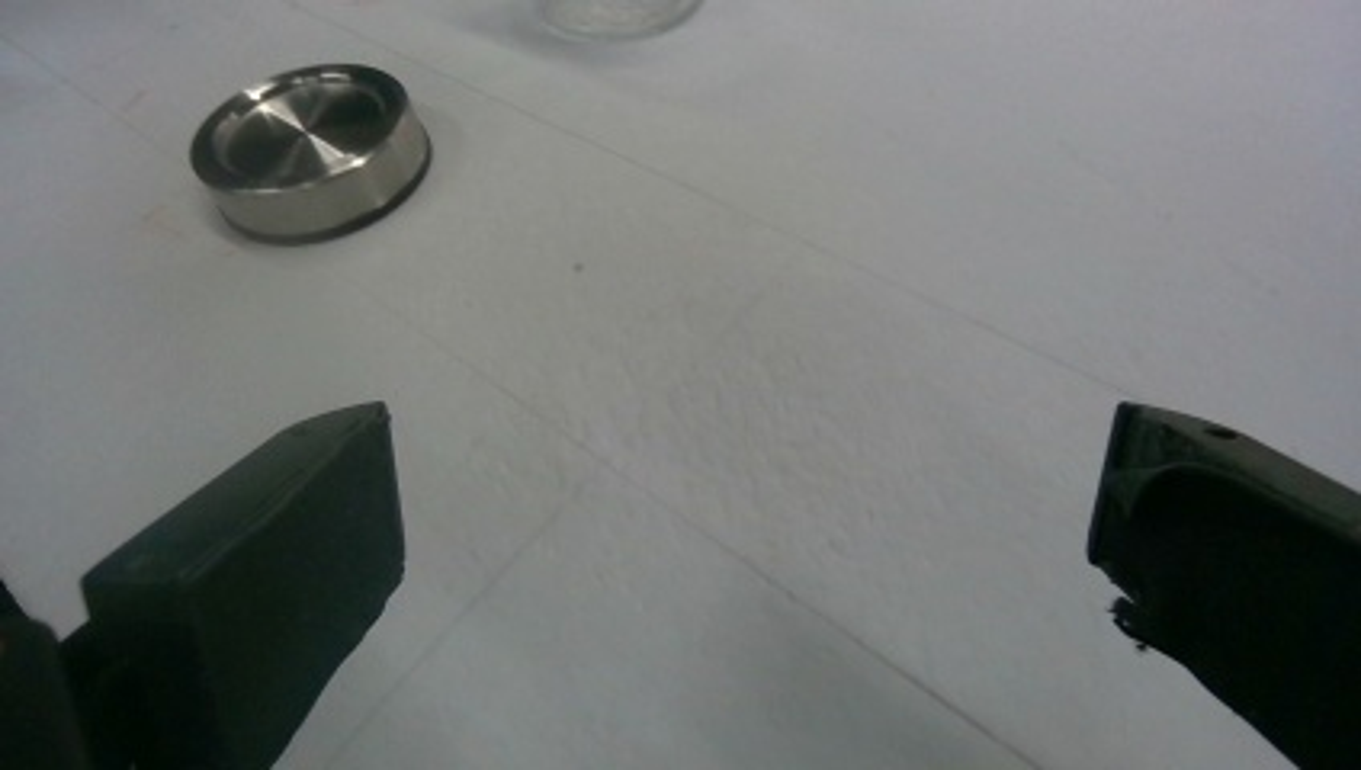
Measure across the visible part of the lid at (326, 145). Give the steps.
True size ~ 6.8 cm
Edges: (216, 201), (411, 103)
Size in pixels = sqrt((411 - 216)**2 + (201 - 103)**2) = 218 px
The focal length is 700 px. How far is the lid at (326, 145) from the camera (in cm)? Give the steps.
Depth = focal length * true size / size in pixels = 700 * 6.8 / 218 = 21.8 cm
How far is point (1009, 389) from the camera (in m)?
0.18
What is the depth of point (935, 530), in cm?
15.8
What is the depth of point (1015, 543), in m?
0.15
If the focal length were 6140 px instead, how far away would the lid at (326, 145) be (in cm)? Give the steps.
Depth = focal length * true size / size in pixels = 6140 * 6.8 / 218 = 191.5 cm
